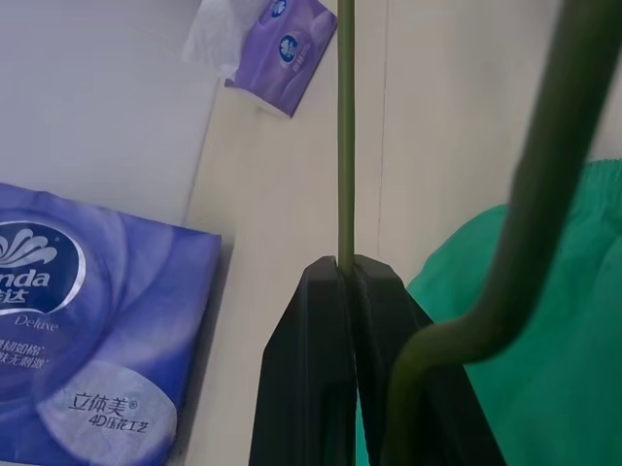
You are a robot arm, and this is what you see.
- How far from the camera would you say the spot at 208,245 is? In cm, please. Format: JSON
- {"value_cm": 40.3}
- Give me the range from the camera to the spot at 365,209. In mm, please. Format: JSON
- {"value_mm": 287}
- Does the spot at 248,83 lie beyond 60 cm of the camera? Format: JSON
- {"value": false}
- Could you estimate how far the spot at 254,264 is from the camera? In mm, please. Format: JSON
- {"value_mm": 391}
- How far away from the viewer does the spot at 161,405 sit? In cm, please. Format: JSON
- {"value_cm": 35.1}
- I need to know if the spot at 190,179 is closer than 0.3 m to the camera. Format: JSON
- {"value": false}
